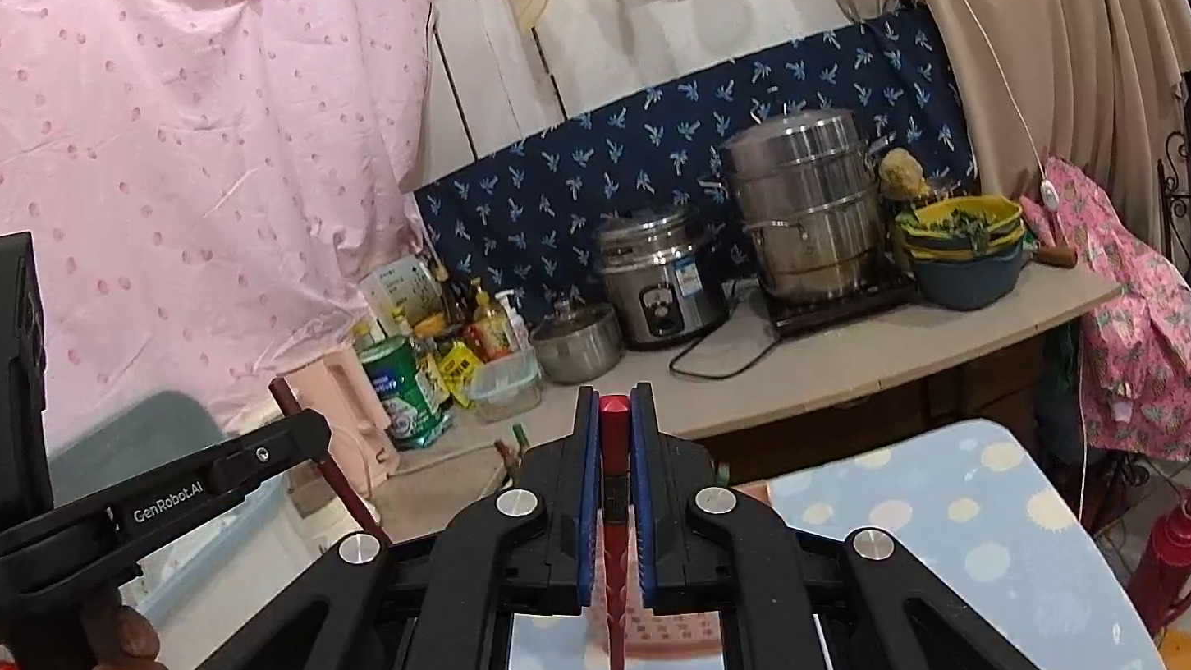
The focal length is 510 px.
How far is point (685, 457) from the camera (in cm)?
9.1
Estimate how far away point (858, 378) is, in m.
0.669
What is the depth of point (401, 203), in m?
1.250
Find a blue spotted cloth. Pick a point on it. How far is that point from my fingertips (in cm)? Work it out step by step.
Where the fingertips would meet: pixel (620, 418), depth ~ 12.9 cm
Blue spotted cloth: pixel (514, 220), depth ~ 132.9 cm
Forward = object depth - fingertip depth = 132.9 - 12.9 = 120.0 cm
Right of the fingertips ~ -27.1 cm
Down from the fingertips ~ -18.8 cm
Distance = sqrt(forward**2 + right**2 + down**2) = sqrt(120.0**2 + (-27.1)**2 + (-18.8)**2) = 124.5 cm
